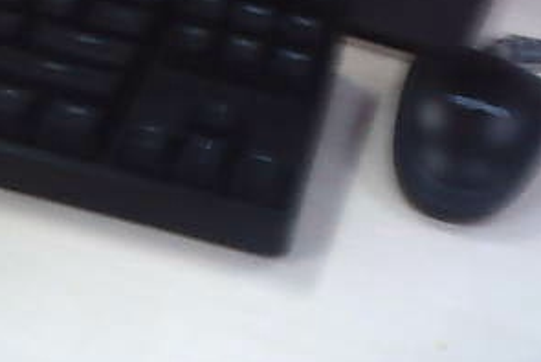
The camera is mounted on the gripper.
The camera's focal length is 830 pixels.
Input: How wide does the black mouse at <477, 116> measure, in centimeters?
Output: Around 5.4 cm, I'd say.
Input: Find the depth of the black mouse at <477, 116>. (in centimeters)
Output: It's about 30.9 cm away.
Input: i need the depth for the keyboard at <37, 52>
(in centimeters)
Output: The camera is 30.1 cm from the keyboard at <37, 52>.
